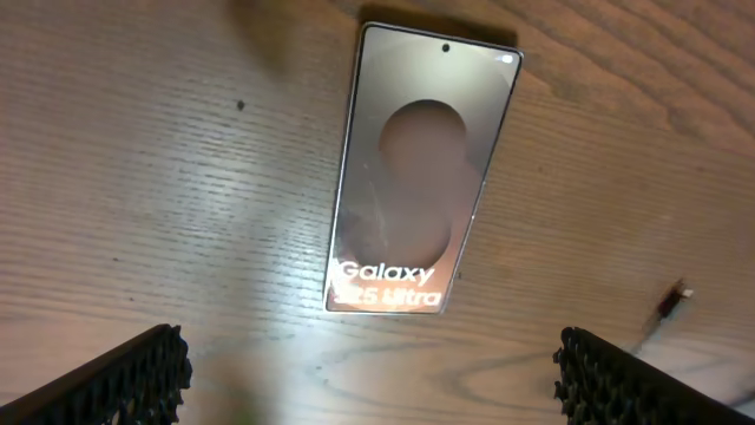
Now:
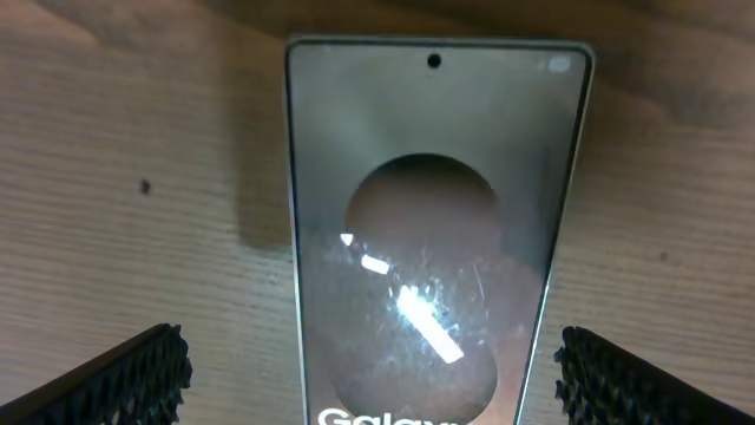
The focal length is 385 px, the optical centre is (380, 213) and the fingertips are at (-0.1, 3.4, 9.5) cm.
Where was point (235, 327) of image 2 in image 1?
[285, 210]
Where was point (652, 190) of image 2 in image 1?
[539, 131]
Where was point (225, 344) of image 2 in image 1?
[275, 221]
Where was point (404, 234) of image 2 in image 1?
[413, 148]
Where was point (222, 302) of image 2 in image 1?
[279, 191]
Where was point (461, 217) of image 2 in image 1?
[446, 140]
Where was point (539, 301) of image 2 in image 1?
[478, 193]
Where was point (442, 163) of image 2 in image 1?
[440, 106]
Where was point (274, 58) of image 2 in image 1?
[348, 29]
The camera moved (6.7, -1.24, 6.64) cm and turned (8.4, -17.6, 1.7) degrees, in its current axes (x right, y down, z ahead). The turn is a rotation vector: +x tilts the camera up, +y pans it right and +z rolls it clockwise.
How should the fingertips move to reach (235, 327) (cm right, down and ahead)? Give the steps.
Same point in image 1: (285, 210)
Lens distortion: small
Corrected for the turn = (285, 210) rotated by (-8.4, 17.6, -1.7) degrees = (406, 268)
Shift in x = 406 - 235 = 171 px
Pixels from centre = 406 - 380 = 26 px
Depth = (focal length × move right - pixels from centre × move ahead) / shift = (385 × 6.7 - 26 × 6.64) / 171 = (2579.5 - 172.64) / 171 = 2406.86 / 171 = 14.1 cm
Right of the camera = (x - centre x) × depth / focal length = (235 - 380) × 14.1 / 385 = -5.3 cm
Down from the camera = (y - centre y) × depth / focal length = (327 - 213) × 14.1 / 385 = 4.2 cm
From the fingertips = (right, down, depth) - fingertips = (-5.3, 4.2, 14.1) - (-0.1, 3.4, 9.5) = (-5.2, 0.8, 4.6) cm
If I closed now, would that point be between the fingertips? no
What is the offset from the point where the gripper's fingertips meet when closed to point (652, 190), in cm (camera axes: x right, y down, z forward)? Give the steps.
Same point in image 1: (539, 131)
Lens distortion: small
Corrected for the turn = (539, 131) rotated by (-8.4, 17.6, -1.7) degrees = (695, 171)
Shift in x = 695 - 652 = 43 px
Pixels from centre = 695 - 380 = 315 px
Depth = (focal length × move right - pixels from centre × move ahead) / shift = (385 × 6.7 - 315 × 6.64) / 43 = (2579.5 - 2091.6) / 43 = 487.9 / 43 = 11.3 cm
Right of the camera = (x - centre x) × depth / focal length = (652 - 380) × 11.3 / 385 = 8.0 cm
Down from the camera = (y - centre y) × depth / focal length = (190 - 213) × 11.3 / 385 = -0.7 cm
From the fingertips = (right, down, depth) - fingertips = (8.0, -0.7, 11.3) - (-0.1, 3.4, 9.5) = (8.1, -4.1, 1.8) cm
If I closed now, would that point be between the fingertips? no
